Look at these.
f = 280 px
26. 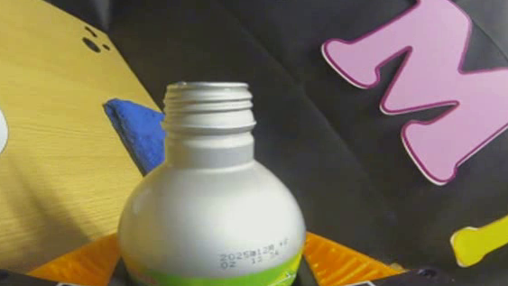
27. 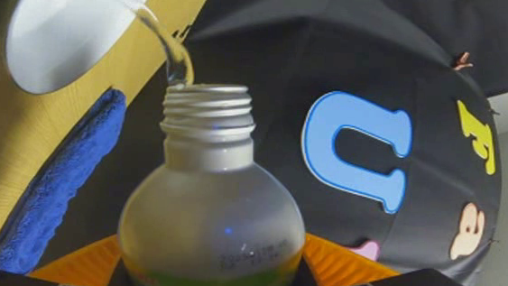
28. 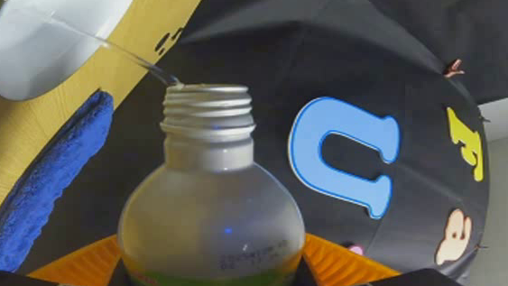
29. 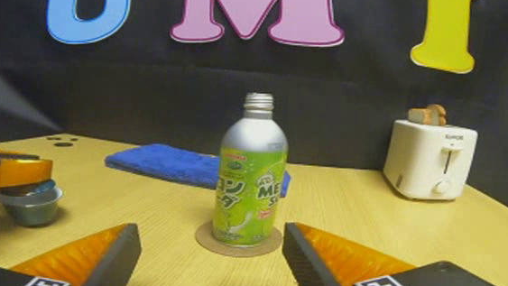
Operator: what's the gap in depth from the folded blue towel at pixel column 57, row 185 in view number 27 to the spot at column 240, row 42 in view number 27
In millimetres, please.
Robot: 408 millimetres
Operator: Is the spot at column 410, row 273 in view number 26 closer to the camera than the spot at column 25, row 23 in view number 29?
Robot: yes
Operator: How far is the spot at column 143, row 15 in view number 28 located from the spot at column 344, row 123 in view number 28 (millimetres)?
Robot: 487 millimetres
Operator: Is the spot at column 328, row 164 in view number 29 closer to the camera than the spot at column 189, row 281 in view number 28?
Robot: no
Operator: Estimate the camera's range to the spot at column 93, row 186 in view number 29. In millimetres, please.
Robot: 364 millimetres
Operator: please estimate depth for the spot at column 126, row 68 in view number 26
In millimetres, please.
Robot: 523 millimetres
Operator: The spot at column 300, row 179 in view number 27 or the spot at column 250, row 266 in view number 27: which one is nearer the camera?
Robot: the spot at column 250, row 266 in view number 27
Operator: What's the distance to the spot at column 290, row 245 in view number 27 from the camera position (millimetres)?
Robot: 94 millimetres
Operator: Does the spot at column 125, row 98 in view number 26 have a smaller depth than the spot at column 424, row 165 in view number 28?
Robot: yes
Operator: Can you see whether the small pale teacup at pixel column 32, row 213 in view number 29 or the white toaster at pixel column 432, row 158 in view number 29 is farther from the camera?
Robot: the white toaster
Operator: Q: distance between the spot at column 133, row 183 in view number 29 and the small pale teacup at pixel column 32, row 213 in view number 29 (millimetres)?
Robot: 208 millimetres
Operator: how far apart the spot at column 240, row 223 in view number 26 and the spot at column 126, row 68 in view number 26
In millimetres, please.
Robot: 557 millimetres
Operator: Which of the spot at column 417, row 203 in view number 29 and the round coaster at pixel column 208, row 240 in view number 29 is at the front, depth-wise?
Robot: the round coaster at pixel column 208, row 240 in view number 29
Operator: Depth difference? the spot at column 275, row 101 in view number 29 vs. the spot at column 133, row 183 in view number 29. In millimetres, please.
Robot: 165 millimetres
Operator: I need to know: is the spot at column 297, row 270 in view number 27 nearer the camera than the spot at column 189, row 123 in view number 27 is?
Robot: no
